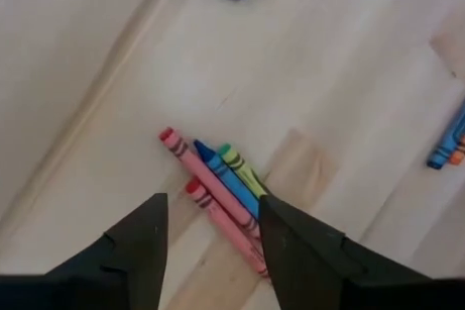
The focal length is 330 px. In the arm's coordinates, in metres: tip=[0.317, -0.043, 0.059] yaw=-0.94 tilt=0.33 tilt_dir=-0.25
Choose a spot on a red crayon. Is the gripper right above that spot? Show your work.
Red crayon: pixel (172, 139)
Spot straight below the gripper: (173, 171)
Offset right in the image ≈ 0.000 m
Offset up in the image ≈ 0.017 m
Image right, in the arm's axes = (cos(yaw), sin(yaw)) = (cos(-0.94), sin(-0.94)) = (0.590, -0.808)
Image up, in the arm's axes = (-sin(yaw), cos(yaw)) = (0.808, 0.590)
Move = offset right · image right + offset up · image up = 0.000 · (0.590, -0.808) + 0.017 · (0.808, 0.590) = (0.014, 0.010) m
New position = tip + move = (0.317, -0.043) + (0.014, 0.010) = (0.331, -0.033) m
Length of the move = √(0.014² + 0.010²) = 0.017 m
Lined up (within 0.02 m)? 0.017 < 0.02, so yes
